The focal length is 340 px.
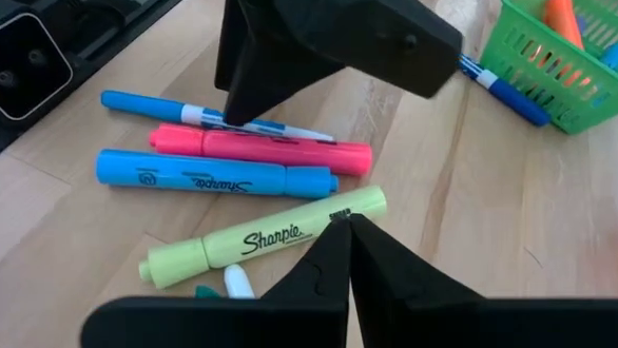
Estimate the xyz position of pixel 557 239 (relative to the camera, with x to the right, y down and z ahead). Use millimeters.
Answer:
(147, 39, 198)

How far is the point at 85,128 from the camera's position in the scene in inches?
7.55

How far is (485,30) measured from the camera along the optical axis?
0.29 meters

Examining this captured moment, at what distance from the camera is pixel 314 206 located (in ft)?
0.57

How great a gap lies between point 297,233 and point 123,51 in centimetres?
17.1

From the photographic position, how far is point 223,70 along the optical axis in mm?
187

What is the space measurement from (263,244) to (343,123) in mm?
98

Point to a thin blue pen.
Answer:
(201, 115)

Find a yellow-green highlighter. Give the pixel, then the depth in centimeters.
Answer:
[264,236], 16.1 centimeters

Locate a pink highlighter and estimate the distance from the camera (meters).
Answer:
(258, 146), 0.184 meters

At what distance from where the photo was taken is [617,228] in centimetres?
20.8

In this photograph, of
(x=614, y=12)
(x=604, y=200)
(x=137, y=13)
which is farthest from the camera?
(x=614, y=12)

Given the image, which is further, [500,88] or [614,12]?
[614,12]

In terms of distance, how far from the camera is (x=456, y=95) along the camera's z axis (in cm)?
24.7

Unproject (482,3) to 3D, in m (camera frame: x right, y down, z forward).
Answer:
(0.165, -0.162, 0.316)

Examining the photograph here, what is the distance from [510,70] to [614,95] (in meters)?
0.06

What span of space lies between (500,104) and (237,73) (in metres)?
0.20

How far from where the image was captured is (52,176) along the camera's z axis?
175 millimetres

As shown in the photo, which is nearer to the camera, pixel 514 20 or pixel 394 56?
pixel 394 56

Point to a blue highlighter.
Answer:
(211, 175)

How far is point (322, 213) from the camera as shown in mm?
170
